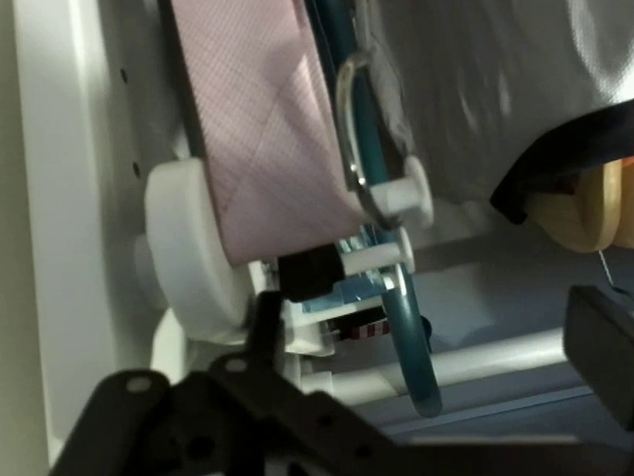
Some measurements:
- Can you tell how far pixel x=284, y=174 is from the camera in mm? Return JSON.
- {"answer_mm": 135}
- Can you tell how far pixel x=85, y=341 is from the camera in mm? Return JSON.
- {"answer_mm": 132}
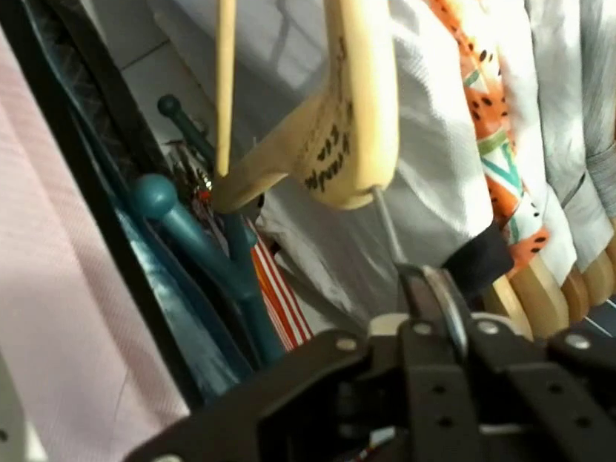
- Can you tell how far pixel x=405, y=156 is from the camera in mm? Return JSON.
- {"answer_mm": 380}
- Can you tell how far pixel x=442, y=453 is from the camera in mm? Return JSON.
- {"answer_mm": 79}
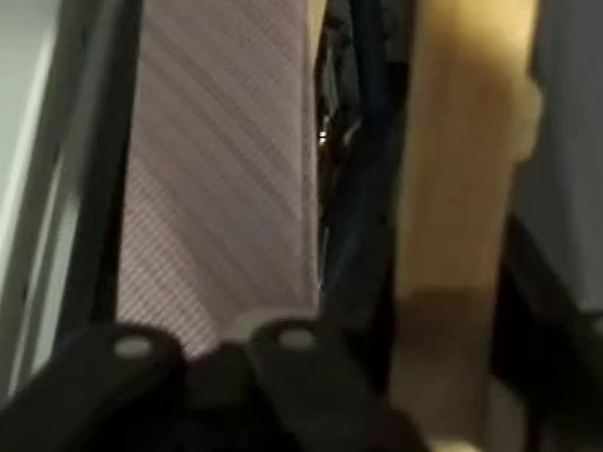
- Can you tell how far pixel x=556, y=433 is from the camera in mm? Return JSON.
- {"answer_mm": 135}
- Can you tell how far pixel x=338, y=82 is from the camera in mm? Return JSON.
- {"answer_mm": 714}
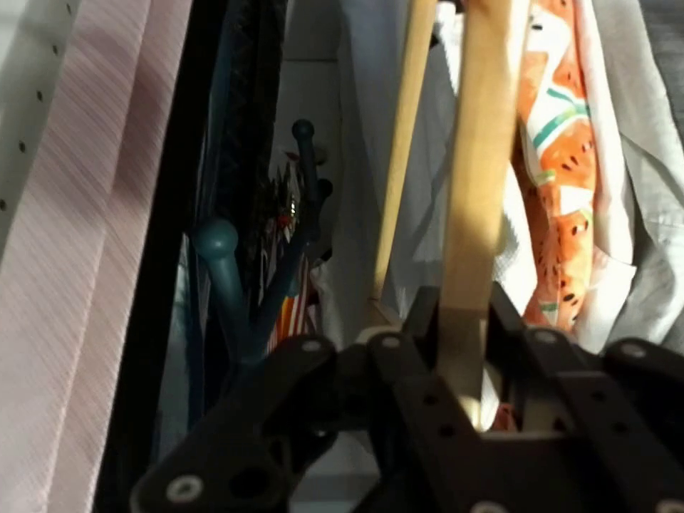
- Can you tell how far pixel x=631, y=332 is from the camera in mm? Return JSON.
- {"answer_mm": 319}
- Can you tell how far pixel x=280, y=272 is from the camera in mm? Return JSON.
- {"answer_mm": 498}
